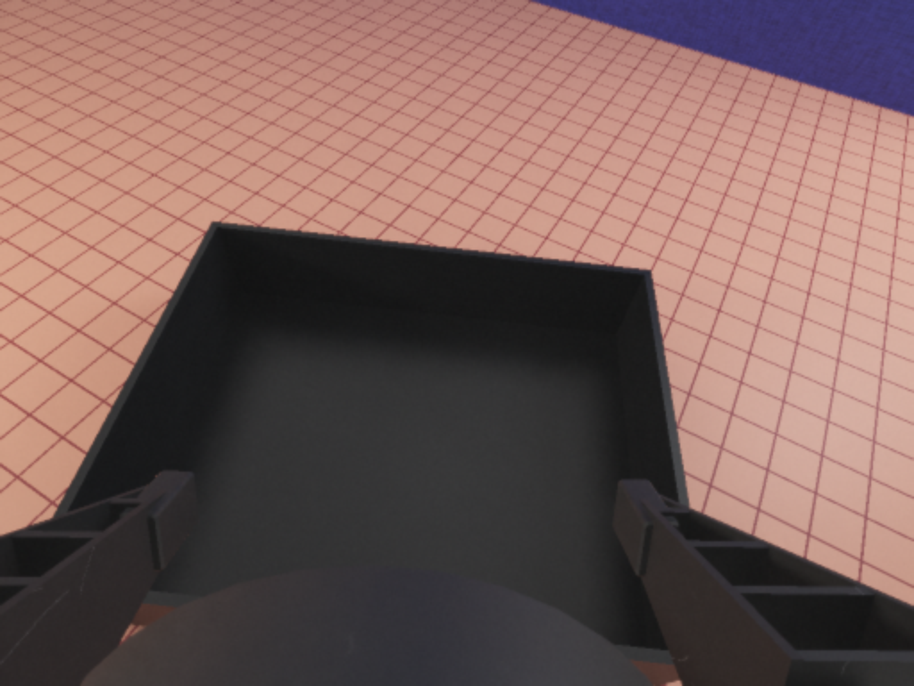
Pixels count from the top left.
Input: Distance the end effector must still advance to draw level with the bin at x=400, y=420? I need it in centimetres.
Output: 18.8 centimetres
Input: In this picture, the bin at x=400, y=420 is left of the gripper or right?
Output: left
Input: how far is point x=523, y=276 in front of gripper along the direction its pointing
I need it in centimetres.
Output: 22.3 centimetres
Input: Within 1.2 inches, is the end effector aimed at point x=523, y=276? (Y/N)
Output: N
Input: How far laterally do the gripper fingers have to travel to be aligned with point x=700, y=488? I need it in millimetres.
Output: 152 millimetres to the right
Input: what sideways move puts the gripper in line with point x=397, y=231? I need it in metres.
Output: 0.026 metres to the left
